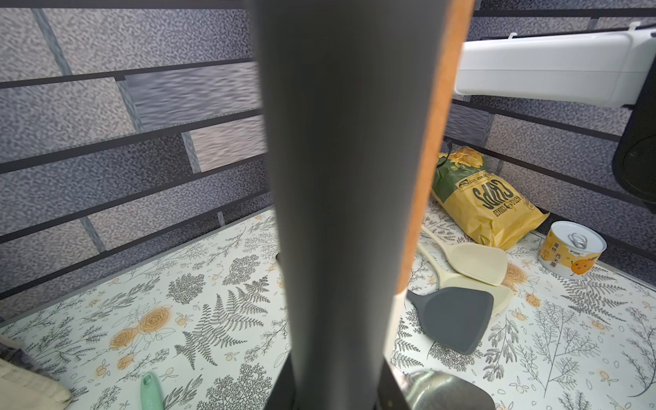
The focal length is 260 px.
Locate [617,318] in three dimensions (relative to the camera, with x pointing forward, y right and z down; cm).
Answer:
(39.5, 43.6, 15.9)

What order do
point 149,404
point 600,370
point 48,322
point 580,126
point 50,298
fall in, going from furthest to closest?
point 580,126 → point 50,298 → point 48,322 → point 600,370 → point 149,404

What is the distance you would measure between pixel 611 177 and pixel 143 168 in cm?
85.5

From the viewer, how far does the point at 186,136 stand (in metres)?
0.492

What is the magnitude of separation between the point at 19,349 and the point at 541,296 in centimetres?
77.4

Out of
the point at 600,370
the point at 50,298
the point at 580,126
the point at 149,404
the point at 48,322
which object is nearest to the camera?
the point at 149,404

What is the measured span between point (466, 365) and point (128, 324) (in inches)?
19.01

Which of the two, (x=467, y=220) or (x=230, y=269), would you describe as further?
(x=467, y=220)

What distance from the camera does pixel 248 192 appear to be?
2.045ft

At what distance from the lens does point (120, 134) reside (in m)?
0.428

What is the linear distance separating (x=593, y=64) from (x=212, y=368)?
51.4 centimetres

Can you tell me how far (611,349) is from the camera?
1.181 ft

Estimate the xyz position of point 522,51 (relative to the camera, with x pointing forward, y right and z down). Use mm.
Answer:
(269, 203, -150)

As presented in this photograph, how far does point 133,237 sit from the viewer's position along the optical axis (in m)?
0.505

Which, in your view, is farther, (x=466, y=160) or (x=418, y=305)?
(x=466, y=160)

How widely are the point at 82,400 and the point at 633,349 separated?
71.3cm

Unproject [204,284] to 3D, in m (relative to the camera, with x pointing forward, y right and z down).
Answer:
(0.457, -0.211, 0.127)

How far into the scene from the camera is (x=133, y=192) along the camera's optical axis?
1.554 ft

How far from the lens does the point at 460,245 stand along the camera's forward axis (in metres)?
0.522

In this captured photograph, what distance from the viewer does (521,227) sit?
1.800 feet

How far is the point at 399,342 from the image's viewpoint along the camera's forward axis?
0.376 m

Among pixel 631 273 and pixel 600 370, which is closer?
pixel 600 370

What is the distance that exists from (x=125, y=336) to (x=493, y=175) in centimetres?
74.8
